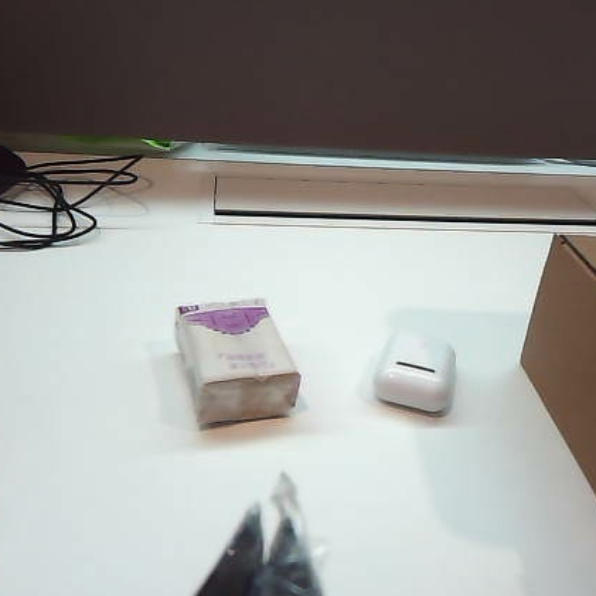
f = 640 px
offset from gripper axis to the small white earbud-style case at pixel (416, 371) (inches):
right by 2 / down by 5
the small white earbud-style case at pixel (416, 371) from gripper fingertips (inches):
10
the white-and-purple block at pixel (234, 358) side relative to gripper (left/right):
left
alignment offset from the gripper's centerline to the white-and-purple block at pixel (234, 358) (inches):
left by 2 / down by 4
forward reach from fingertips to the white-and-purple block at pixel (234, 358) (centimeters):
20
